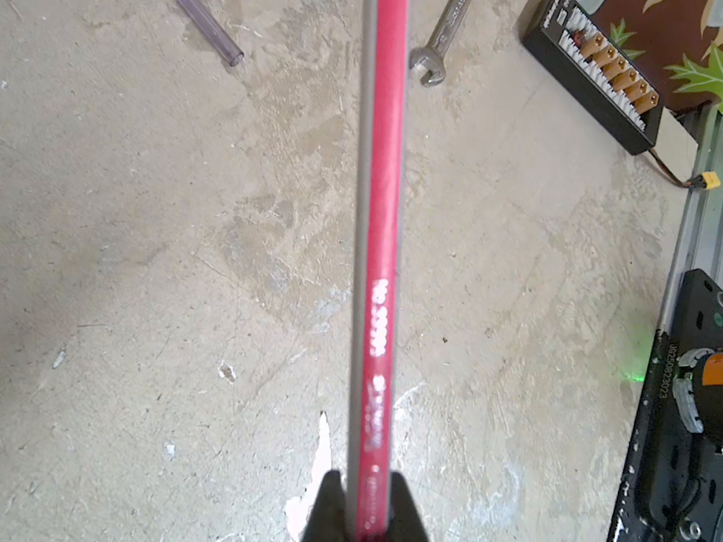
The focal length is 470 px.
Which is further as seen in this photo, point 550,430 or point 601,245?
point 601,245

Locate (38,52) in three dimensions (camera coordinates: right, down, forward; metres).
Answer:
(-0.158, -0.101, 0.223)

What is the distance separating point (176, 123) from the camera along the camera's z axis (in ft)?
0.80

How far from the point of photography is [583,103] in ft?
1.30

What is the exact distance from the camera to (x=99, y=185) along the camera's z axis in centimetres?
22.3

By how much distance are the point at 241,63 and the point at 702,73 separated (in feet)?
1.57

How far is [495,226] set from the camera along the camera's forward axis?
326 mm

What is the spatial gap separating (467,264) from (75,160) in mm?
228

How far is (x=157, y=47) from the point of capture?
24.9cm

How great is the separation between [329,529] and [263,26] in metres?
0.28

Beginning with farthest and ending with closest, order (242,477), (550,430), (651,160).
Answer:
1. (651,160)
2. (550,430)
3. (242,477)

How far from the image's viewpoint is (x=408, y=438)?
265mm

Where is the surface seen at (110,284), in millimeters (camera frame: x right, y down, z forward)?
(-115, 5, 217)

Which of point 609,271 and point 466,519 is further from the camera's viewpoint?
point 609,271

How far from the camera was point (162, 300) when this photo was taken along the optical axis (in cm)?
22.5

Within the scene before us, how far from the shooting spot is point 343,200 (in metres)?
0.28

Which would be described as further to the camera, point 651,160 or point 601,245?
point 651,160

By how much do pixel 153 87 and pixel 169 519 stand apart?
195 millimetres

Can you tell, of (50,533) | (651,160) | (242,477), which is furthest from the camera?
(651,160)

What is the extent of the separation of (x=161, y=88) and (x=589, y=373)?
0.32 meters

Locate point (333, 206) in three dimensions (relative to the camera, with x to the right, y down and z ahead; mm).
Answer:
(-17, -36, 275)

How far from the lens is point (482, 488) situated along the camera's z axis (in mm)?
278

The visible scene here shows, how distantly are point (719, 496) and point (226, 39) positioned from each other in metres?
0.43
